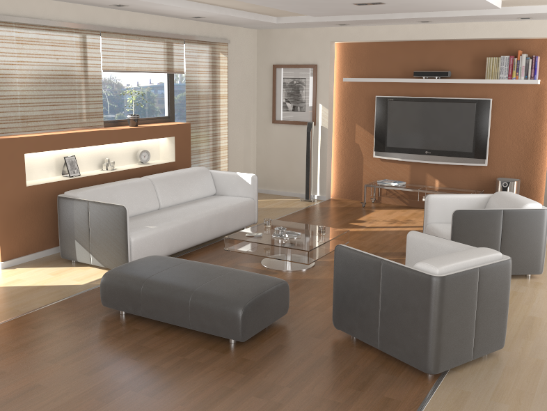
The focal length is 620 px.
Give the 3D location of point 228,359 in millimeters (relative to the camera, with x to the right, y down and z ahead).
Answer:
(-287, 987, 3974)

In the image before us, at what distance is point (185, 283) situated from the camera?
4371 mm

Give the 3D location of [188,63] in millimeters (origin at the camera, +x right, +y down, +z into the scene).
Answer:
(-1105, -1837, 7975)

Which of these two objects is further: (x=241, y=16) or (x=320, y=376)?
(x=241, y=16)

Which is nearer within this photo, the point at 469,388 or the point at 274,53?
the point at 469,388

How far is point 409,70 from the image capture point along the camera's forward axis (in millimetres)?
8533

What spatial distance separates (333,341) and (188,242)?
2.45 m

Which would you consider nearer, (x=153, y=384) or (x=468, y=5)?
(x=153, y=384)

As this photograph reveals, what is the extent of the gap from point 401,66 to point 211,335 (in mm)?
5560

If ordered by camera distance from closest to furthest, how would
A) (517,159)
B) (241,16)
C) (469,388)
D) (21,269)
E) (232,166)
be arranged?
1. (469,388)
2. (21,269)
3. (241,16)
4. (517,159)
5. (232,166)

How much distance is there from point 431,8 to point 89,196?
392 cm

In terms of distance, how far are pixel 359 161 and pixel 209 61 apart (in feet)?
8.59

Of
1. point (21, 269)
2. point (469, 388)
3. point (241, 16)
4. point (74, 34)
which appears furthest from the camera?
point (241, 16)

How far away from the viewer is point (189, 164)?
8.10 metres

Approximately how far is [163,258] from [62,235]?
147cm

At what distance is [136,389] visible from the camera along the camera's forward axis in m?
3.59

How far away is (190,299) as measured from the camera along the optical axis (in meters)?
4.24

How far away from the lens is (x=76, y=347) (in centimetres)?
413

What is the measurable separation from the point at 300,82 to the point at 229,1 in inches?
104

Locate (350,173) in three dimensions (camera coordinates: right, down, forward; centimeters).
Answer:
(115, -49, 924)

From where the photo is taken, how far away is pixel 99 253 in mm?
5696

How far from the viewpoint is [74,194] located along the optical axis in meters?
5.83

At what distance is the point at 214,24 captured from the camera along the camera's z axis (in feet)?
27.6
